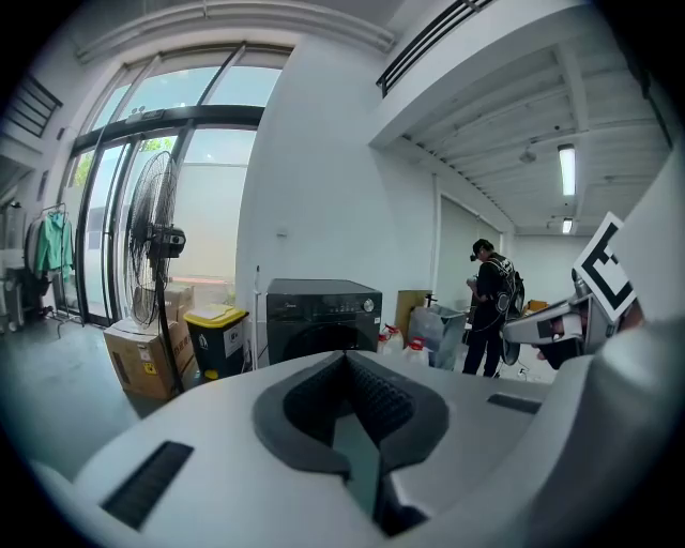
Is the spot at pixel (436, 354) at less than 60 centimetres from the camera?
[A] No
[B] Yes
A
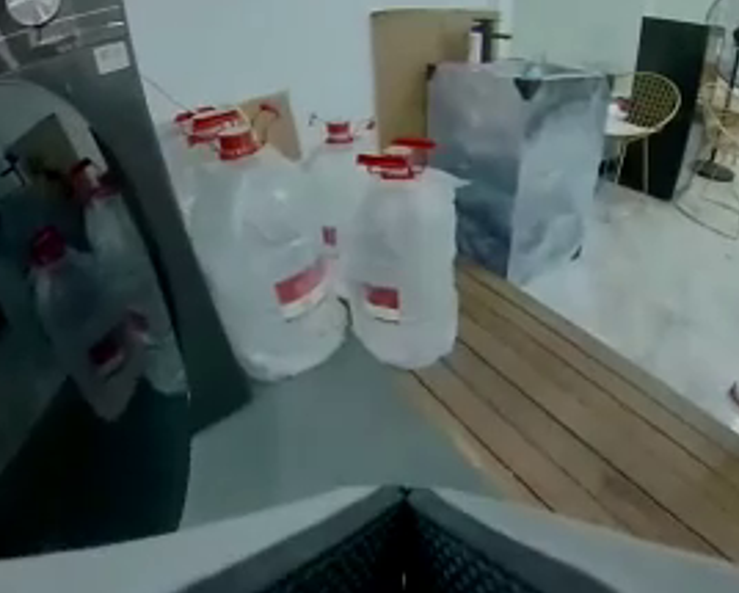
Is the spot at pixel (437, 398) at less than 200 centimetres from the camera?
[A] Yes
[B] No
A
